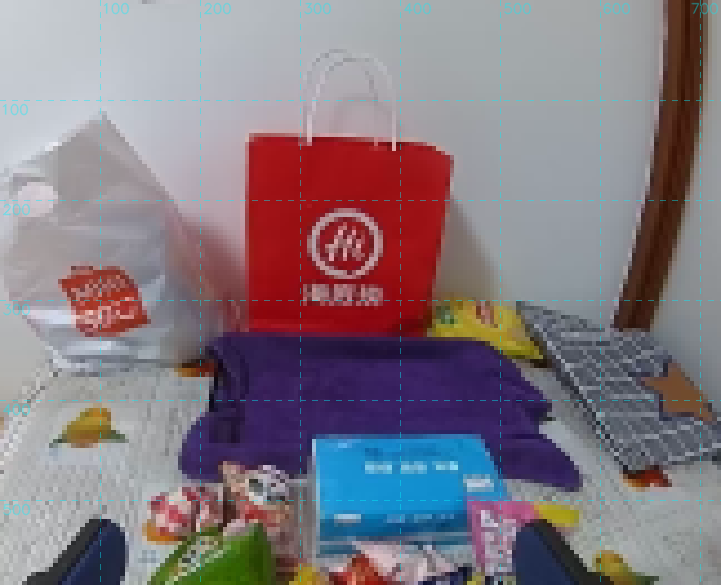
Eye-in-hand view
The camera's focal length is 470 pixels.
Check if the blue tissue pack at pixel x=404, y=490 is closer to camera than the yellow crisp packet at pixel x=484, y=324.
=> Yes.
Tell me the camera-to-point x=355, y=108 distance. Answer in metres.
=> 0.603 m.
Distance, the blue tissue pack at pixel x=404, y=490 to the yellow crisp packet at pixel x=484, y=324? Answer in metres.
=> 0.374 m.
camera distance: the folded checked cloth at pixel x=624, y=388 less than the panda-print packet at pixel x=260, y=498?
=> No.
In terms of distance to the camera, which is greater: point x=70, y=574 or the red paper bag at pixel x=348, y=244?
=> The red paper bag at pixel x=348, y=244.
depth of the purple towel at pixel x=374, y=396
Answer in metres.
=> 0.528 m.
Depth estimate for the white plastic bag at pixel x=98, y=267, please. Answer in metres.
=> 0.439 m.
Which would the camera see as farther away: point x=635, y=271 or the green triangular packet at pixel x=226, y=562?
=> Point x=635, y=271.
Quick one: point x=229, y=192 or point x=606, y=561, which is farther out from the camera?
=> Point x=229, y=192.
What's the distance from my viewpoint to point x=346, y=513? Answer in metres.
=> 0.304 m.
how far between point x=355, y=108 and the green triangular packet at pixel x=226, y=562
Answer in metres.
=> 0.557 m.
